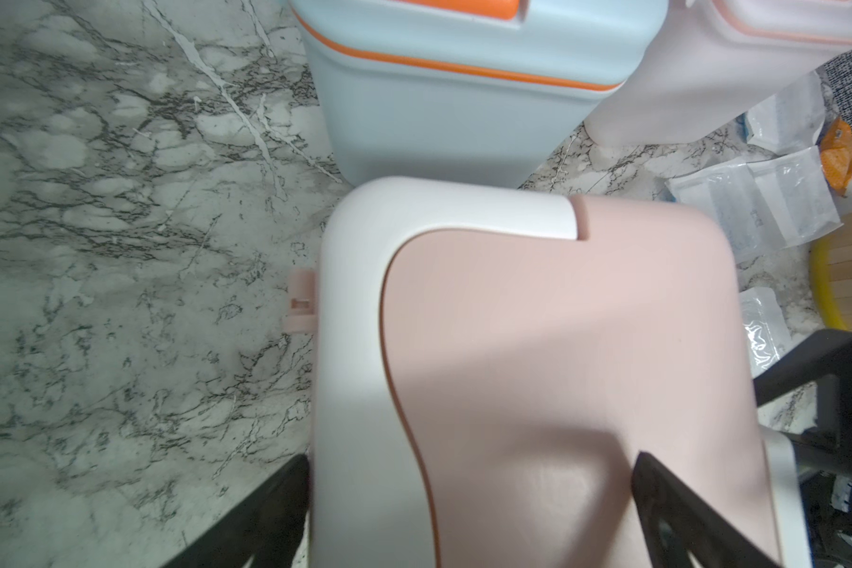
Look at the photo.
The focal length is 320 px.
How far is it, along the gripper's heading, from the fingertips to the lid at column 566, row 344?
1.2 cm
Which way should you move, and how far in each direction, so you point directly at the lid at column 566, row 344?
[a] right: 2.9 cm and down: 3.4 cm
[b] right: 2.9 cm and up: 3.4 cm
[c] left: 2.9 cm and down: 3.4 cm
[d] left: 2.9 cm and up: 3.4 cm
[b] right: 2.9 cm and up: 3.4 cm
